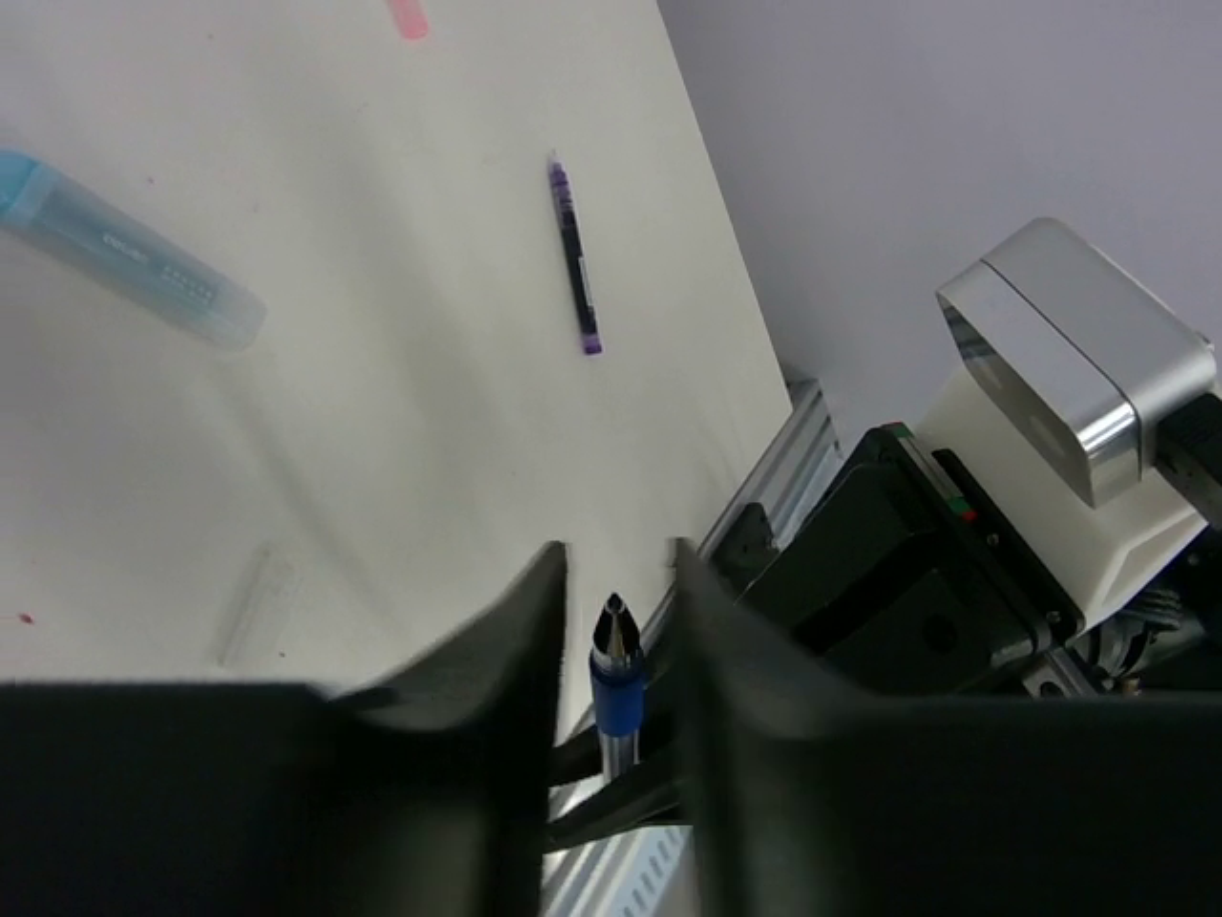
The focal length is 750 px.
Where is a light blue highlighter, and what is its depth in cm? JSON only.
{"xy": [58, 214], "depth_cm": 22.8}
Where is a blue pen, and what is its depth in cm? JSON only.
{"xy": [617, 660], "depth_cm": 13.3}
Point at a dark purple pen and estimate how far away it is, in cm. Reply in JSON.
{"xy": [558, 176], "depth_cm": 44.6}
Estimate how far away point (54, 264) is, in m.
0.235
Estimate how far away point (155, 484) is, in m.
0.252
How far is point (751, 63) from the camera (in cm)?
63.0
